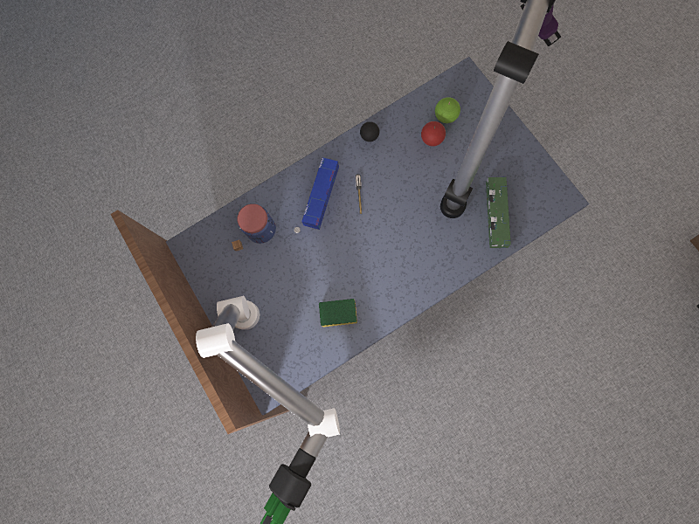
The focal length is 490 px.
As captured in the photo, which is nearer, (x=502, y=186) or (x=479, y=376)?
(x=502, y=186)

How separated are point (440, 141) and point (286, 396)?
2.651ft

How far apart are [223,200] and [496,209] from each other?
4.139ft

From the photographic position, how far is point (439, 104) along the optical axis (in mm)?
1387

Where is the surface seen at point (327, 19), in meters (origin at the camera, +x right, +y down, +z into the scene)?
(-0.105, -1.147, 2.321)

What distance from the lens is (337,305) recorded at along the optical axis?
129.5 cm

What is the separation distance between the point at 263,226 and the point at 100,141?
1.408 m

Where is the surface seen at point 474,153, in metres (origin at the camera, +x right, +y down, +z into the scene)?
(0.272, -0.238, 1.073)

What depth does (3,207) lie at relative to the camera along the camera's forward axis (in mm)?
2212

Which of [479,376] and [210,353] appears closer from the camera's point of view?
[210,353]

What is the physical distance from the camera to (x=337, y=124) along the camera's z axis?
7.198ft

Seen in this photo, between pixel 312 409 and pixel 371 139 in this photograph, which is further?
pixel 371 139

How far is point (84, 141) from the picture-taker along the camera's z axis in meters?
2.261

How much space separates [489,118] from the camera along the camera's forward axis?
96.0 cm

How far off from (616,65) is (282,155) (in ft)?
5.011

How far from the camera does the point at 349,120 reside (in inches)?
86.42

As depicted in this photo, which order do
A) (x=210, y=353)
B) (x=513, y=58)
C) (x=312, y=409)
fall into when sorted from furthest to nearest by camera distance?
1. (x=312, y=409)
2. (x=210, y=353)
3. (x=513, y=58)

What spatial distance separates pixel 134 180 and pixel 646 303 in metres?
2.208

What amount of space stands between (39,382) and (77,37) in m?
1.636

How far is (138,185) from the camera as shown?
7.190 ft

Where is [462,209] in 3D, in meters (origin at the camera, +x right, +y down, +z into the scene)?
(0.308, -0.144, 1.337)

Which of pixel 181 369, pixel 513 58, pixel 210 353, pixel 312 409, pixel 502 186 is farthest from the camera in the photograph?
pixel 181 369

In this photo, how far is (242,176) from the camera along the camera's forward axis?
85.33 inches
